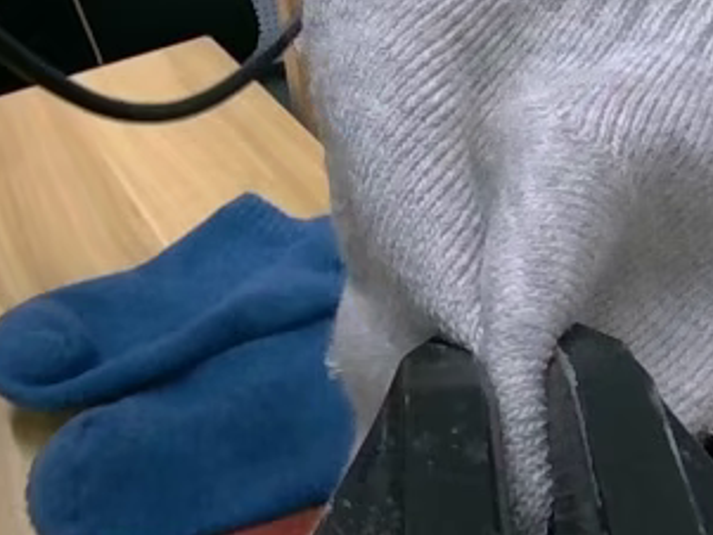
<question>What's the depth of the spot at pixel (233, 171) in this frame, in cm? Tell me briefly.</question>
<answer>That's 48.4cm.</answer>
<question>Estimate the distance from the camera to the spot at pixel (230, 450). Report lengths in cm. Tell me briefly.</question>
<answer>That's 33.7cm.</answer>
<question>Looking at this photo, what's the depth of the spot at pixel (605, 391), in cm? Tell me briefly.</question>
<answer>Looks like 7.7cm.</answer>
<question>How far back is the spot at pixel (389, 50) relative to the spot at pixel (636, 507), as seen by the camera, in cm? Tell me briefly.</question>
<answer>It's 3.4cm farther away.</answer>
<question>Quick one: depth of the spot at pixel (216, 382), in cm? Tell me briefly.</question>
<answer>It's about 36.2cm away.</answer>
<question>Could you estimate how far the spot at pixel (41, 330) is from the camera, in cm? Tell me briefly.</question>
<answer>Its depth is about 36.5cm.</answer>
